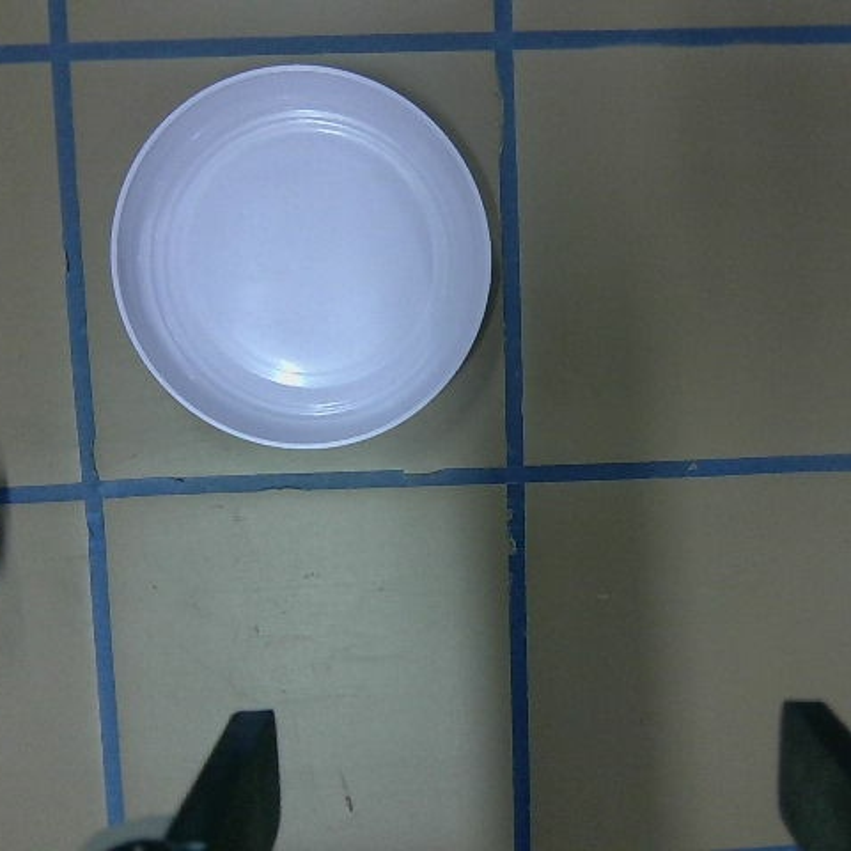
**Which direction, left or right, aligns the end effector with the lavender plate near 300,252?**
left

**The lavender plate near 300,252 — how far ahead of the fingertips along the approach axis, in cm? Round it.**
31

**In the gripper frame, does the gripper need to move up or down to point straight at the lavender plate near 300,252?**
up

